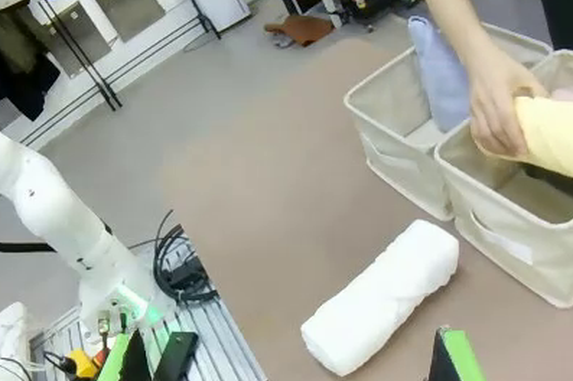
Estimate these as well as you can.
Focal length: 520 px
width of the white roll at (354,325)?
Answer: 7.8 centimeters, roughly.
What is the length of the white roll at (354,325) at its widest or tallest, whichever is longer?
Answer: 21.9 centimeters.
